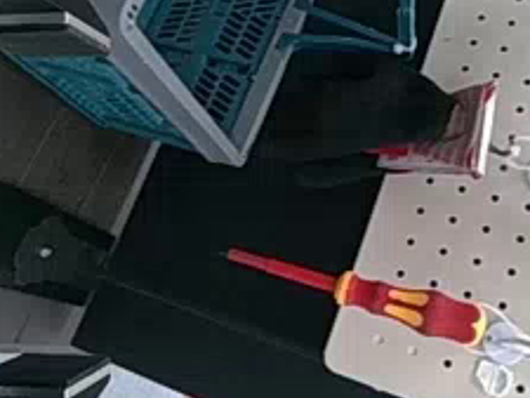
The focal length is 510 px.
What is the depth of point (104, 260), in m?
0.531
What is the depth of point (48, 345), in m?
0.501
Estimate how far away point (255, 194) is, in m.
0.520
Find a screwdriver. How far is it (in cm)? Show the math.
Position in the image: (436, 316)
Edges: (230, 250), (484, 330)
Size in pixels = √((484 - 230)² + (330 - 250)²) = 266 px
Actual size ≈ 18.8 cm
Depth = focal length · actual size / size in pixels = 510 · 18.8 / 266 = 36.0 cm
